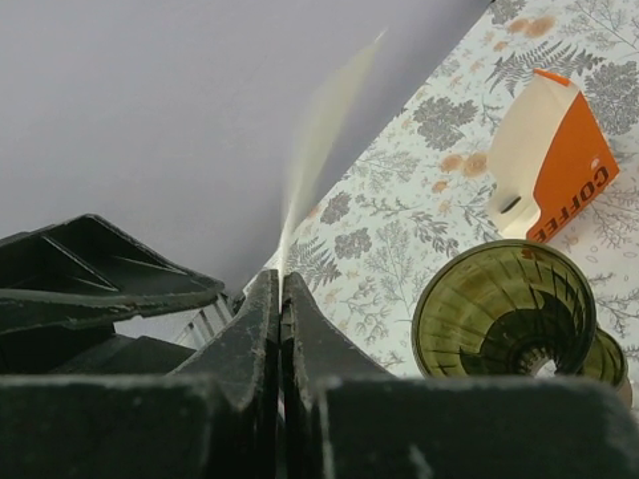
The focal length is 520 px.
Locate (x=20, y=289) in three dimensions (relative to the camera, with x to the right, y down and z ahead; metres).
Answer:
(-0.107, 0.018, 0.179)

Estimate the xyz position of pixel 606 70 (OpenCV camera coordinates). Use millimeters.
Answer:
(337, -199, 623)

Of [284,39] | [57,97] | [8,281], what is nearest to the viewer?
[8,281]

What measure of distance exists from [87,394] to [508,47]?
83.3 cm

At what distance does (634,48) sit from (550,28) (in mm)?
136

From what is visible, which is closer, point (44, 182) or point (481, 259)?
point (481, 259)

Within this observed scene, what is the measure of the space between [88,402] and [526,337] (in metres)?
0.361

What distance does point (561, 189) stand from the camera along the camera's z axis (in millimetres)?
504

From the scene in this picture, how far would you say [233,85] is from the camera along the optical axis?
77.6 cm

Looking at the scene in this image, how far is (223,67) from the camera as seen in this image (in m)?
0.758

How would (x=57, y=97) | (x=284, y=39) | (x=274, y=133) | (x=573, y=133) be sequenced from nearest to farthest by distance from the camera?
(x=573, y=133), (x=57, y=97), (x=284, y=39), (x=274, y=133)

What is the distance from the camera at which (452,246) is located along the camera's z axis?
63.2 cm

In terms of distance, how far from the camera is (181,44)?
718 mm

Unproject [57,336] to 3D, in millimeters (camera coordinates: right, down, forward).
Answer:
(-109, 40, 210)

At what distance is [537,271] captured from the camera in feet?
1.054

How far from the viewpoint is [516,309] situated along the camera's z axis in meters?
0.349

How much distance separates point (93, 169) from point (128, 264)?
59.0cm

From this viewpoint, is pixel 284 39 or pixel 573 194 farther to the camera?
pixel 284 39

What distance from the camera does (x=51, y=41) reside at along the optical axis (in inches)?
25.34

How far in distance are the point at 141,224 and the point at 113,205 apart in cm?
5.5

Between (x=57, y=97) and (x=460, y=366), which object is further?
(x=57, y=97)

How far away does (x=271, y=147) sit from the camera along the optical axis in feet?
2.778

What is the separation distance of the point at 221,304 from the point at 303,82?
0.391 meters
